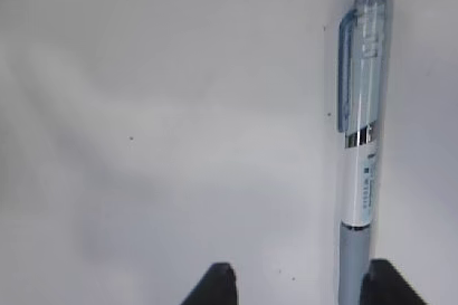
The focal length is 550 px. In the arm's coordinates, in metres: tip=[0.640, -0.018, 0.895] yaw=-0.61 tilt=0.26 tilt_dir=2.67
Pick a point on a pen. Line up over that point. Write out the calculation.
Pen: at (362, 27)
Going straight down, the gripper lands at: (351, 127)
Offset right in the picture ≈ 0.001 m
Offset up in the picture ≈ 0.035 m
Picture right, in the arm's axes = (cos(yaw), sin(yaw)) = (cos(-0.61), sin(-0.61)) = (0.820, -0.573)
Picture up, in the arm's axes = (-sin(yaw), cos(yaw)) = (0.573, 0.820)
Move = offset right × picture right + offset up × picture up = 0.001 × (0.820, -0.573) + 0.035 × (0.573, 0.820) = (0.021, 0.028) m
Target = tip + move = (0.640, -0.018) + (0.021, 0.028) = (0.661, 0.010) m
Distance to move = √(0.021² + 0.028²) = 0.035 m
Lined up before moving (within 0.02 m)? 0.035 ≥ 0.02, so no
